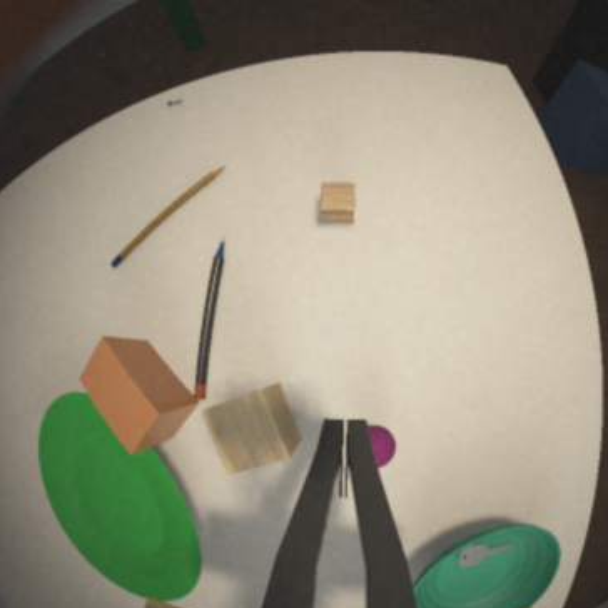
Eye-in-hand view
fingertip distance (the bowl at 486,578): 20.9 cm
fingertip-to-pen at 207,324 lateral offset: 9.5 cm left
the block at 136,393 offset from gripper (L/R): 12.3 cm left
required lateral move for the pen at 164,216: left
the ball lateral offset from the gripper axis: 2.1 cm right
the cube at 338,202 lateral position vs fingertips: 0.7 cm left
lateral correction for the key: right
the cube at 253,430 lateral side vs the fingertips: left
